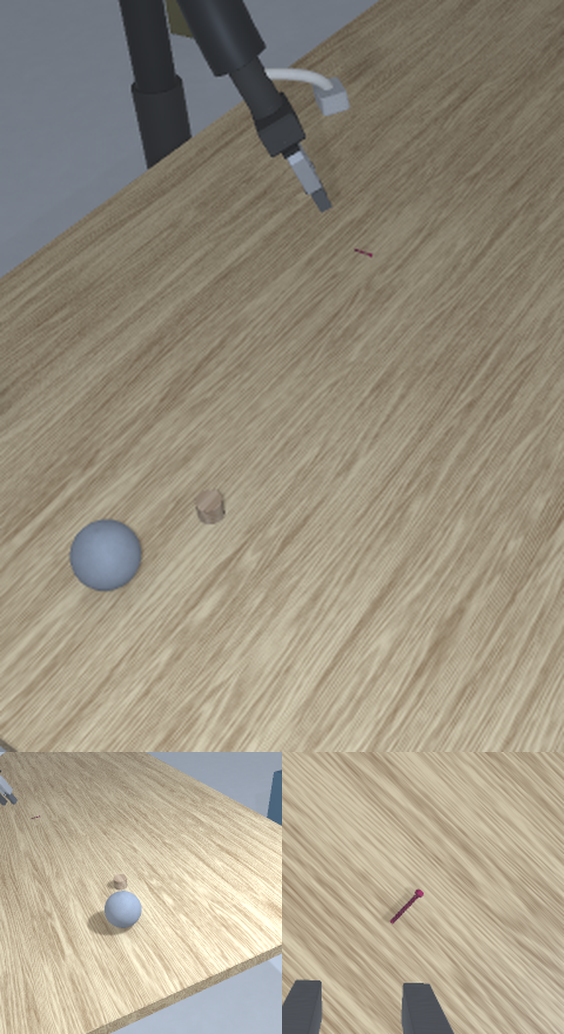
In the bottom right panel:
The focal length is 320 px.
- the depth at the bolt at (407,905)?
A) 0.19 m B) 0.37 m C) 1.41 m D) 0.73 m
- A) 0.19 m
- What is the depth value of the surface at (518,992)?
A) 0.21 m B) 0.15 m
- A) 0.21 m
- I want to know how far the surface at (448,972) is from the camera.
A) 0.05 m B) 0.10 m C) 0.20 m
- C) 0.20 m
